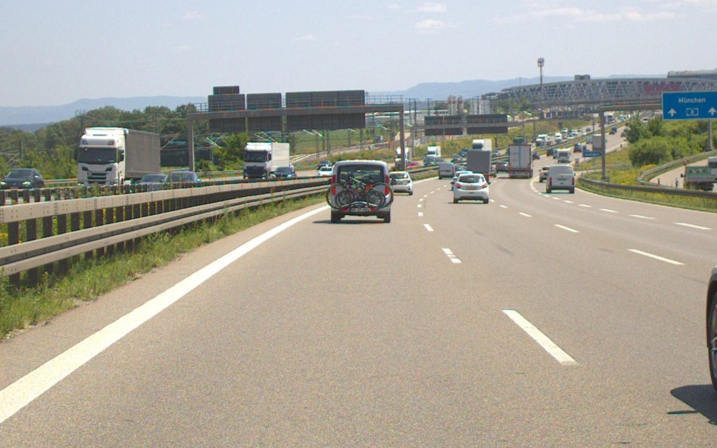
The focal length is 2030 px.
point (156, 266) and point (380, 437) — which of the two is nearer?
point (380, 437)

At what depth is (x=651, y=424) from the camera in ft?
40.6

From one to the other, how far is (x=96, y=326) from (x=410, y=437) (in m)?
8.15

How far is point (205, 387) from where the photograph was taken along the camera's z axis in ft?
46.8

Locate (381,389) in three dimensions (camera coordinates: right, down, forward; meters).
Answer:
(0.16, 1.15, 14.31)

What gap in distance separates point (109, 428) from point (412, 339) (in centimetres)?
666

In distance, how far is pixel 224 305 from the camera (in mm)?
22741

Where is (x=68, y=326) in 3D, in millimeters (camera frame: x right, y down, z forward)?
(-2758, 967, 19294)

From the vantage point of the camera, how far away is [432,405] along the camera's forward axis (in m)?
13.3

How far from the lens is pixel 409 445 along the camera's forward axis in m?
11.3

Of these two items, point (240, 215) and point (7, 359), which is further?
point (240, 215)

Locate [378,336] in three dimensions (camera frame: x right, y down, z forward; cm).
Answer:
(19, 104, 1889)

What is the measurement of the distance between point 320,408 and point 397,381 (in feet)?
6.02

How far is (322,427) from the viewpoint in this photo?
1220cm

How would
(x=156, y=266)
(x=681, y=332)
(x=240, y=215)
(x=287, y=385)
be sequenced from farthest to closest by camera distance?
1. (x=240, y=215)
2. (x=156, y=266)
3. (x=681, y=332)
4. (x=287, y=385)

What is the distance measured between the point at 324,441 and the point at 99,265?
17661 millimetres

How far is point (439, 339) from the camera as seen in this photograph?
1846 centimetres

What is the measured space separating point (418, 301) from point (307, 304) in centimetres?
143

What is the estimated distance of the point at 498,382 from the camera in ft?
47.9

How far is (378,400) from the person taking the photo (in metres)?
13.5

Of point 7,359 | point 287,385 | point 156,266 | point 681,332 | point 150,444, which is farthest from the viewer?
point 156,266

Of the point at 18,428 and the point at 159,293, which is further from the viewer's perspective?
the point at 159,293

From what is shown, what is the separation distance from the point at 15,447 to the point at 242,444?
4.10ft
